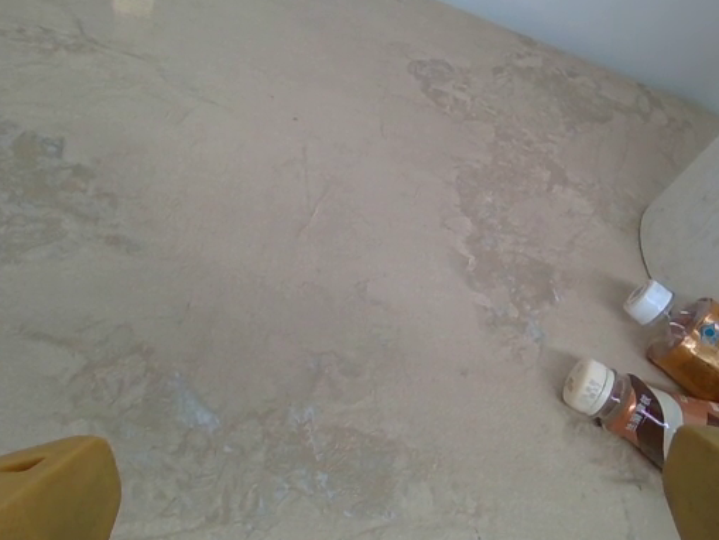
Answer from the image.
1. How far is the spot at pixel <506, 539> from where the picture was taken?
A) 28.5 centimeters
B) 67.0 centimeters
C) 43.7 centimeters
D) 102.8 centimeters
A)
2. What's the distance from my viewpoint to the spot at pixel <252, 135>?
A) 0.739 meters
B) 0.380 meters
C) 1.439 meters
B)
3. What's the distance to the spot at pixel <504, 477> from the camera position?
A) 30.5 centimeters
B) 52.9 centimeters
A)
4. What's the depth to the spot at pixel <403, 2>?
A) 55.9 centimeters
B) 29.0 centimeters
A)
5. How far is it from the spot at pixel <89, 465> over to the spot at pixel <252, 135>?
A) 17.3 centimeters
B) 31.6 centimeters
B)
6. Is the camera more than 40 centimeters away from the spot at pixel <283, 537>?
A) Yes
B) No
B)
